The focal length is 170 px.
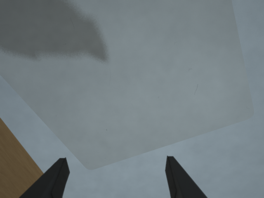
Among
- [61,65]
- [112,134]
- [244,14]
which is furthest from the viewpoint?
[112,134]

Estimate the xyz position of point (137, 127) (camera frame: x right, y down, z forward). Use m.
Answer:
(0.008, 0.043, 0.261)

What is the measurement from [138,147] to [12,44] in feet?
0.733

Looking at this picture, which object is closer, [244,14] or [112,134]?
[244,14]

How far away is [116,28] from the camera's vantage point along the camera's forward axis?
0.194 m

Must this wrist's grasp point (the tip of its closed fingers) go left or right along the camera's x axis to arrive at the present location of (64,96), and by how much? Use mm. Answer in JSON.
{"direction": "left", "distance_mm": 83}

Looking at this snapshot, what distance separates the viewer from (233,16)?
0.600ft

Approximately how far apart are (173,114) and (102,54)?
0.128 meters

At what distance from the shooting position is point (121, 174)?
0.317 metres

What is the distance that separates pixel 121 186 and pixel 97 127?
0.485 feet

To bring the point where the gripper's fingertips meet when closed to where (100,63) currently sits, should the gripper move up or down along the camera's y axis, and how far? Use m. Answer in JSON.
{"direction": "up", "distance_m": 0.093}

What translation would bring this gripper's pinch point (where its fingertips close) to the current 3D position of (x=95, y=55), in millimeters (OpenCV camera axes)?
(-33, -102, 80)

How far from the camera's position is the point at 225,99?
0.761 ft

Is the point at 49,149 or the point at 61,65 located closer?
the point at 61,65

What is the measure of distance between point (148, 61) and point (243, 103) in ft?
0.467

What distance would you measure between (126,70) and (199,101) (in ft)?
0.352

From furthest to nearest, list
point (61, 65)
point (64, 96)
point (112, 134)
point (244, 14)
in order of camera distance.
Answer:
point (112, 134)
point (64, 96)
point (61, 65)
point (244, 14)

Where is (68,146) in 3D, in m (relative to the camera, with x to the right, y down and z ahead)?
(-0.106, 0.079, 0.287)

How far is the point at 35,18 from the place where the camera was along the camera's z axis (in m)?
0.192

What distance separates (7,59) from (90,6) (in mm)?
127

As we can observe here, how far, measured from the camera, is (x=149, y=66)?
21.4cm

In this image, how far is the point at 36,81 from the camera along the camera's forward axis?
9.07 inches

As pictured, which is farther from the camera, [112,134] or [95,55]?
[112,134]

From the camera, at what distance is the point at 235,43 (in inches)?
7.72

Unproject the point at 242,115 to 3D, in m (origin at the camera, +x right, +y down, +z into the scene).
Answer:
(0.156, 0.023, 0.243)

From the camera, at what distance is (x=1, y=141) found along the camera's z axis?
5.135ft

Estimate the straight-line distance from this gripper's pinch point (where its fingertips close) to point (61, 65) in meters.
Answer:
0.148
